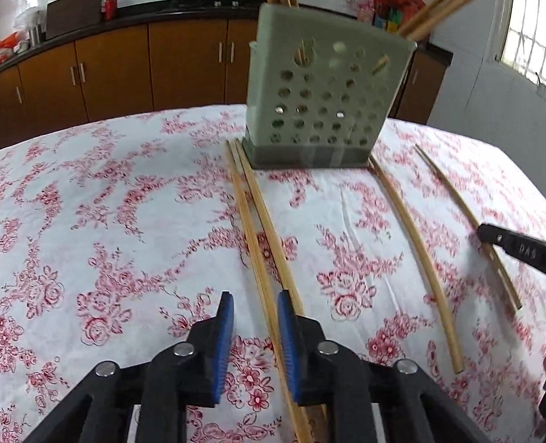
What's the distance to the green perforated utensil holder at <320, 94> from the camera position? Roughly is fine.
186 millimetres
the depth at the floral tablecloth at <88, 233>? Roughly is fine.
152 millimetres
How far would I have to move to get from the green perforated utensil holder at <320, 94> to the floral tablecloth at <88, 233> in a straight line? Roughly is fine.
203 millimetres
depth of the surface at <100, 381>
Roughly is fine.
52 millimetres
Compared with the surface at <156, 132>, is the surface at <185, 103> closer to the camera? (Y/N)
N
